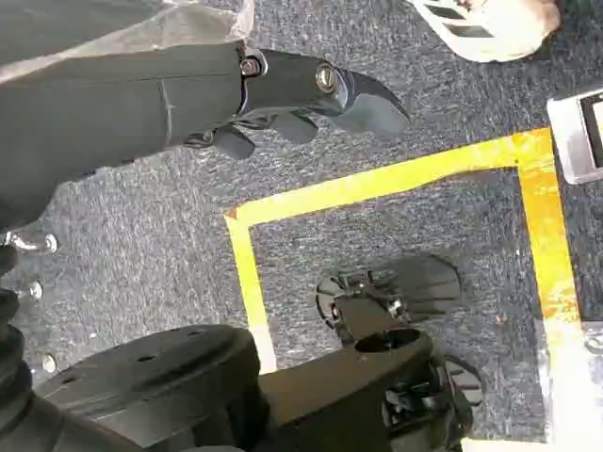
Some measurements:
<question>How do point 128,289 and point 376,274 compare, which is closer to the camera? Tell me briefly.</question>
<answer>point 376,274</answer>
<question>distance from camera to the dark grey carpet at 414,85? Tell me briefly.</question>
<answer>Estimated at 60.7 centimetres.</answer>
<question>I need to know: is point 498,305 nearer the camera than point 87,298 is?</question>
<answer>Yes</answer>
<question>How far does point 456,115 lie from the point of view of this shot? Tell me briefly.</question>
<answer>I'd estimate 58.7 centimetres.</answer>
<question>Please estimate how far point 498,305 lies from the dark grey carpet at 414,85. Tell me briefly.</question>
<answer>Around 34.9 centimetres, point to point.</answer>
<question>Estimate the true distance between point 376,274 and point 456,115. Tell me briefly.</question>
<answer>My estimate is 27.0 centimetres.</answer>
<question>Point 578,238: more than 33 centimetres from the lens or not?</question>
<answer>Yes</answer>
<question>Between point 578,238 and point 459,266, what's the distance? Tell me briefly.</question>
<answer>I get 15.5 centimetres.</answer>
